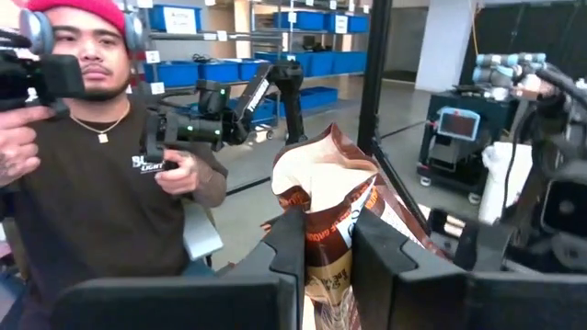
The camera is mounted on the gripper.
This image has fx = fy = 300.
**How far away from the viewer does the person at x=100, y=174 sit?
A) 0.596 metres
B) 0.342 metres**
A

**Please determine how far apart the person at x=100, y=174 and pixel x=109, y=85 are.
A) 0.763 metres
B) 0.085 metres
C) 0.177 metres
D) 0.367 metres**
C

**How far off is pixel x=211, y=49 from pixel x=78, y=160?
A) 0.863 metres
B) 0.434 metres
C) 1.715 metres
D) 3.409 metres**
D

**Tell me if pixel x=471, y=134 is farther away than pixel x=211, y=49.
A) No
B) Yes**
A

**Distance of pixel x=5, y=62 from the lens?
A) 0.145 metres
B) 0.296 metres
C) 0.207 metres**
B

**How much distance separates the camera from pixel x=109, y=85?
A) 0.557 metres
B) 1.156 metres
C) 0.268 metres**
A

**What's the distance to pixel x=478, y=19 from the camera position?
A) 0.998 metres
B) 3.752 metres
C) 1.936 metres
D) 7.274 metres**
B

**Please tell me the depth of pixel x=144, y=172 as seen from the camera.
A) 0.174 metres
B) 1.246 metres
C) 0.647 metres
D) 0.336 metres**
C

